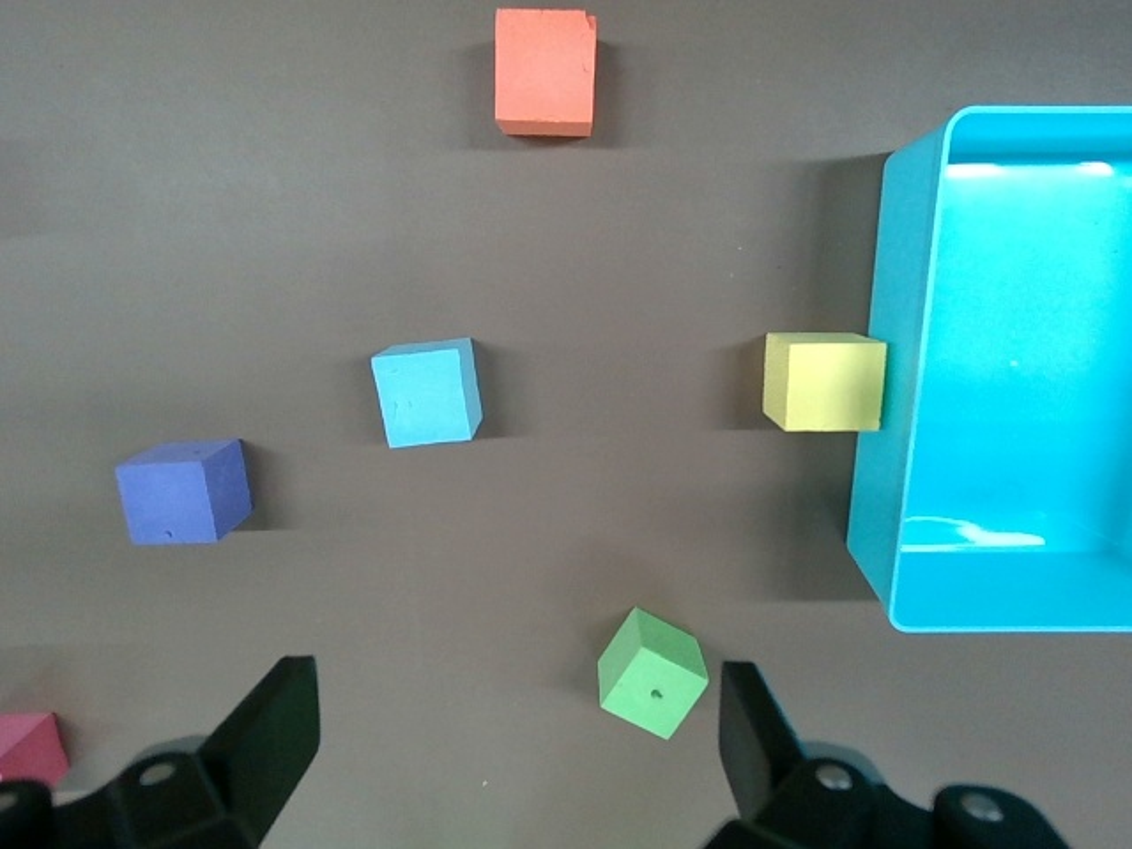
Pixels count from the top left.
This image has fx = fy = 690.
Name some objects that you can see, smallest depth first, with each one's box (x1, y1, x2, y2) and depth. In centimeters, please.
orange cube: [495, 9, 598, 138]; 40.3 cm
yellow cube: [762, 333, 886, 432]; 45.1 cm
light blue cube: [371, 338, 483, 447]; 45.5 cm
dark blue cube: [115, 439, 251, 545]; 47.4 cm
green cube: [598, 608, 708, 739]; 50.6 cm
blue plastic bin: [849, 106, 1132, 631]; 53.1 cm

